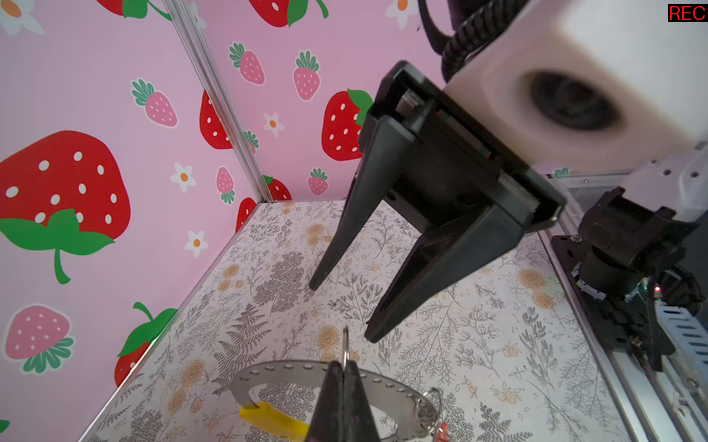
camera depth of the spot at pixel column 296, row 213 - 27.9 inches.
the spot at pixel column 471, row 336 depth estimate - 14.7 inches.
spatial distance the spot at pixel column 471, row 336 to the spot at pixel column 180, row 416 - 18.0 inches.
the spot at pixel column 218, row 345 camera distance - 17.8 inches.
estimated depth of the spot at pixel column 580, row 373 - 12.4 inches.
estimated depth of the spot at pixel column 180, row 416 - 14.8 inches.
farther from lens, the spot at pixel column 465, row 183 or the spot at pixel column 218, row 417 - The spot at pixel column 218, row 417.
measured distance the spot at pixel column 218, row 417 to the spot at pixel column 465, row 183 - 17.5 inches.
